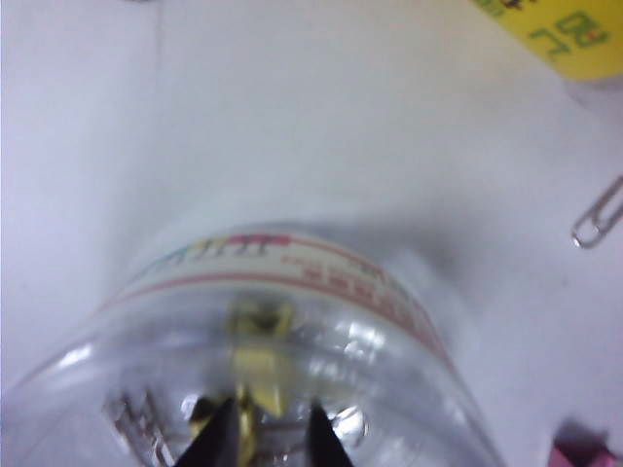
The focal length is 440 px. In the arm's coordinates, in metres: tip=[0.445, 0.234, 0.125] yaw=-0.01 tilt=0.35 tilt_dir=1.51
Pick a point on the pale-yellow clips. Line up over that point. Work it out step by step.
Pale-yellow clips: pixel (255, 375)
Going straight down, the gripper lands at: (283, 354)
Offset right in the picture ≈ -0.007 m
Offset up in the picture ≈ -0.007 m
Picture right, in the arm's axes = (cos(yaw), sin(yaw)) = (cos(-0.01), sin(-0.01)) = (1.000, -0.010)
Picture up, in the arm's axes = (-sin(yaw), cos(yaw)) = (0.010, 1.000)
Move = offset right * picture right + offset up * picture up = -0.007 * (1.000, -0.010) + (-0.007) * (0.010, 1.000) = (-0.007, -0.007) m
Goal = tip + move = (0.445, 0.234) + (-0.007, -0.007) = (0.438, 0.227) m
Length of the move = sqrt((-0.007)^2 + (-0.007)^2) = 0.010 m
Lined up already (within 0.02 m)? 0.010 < 0.02, so yes
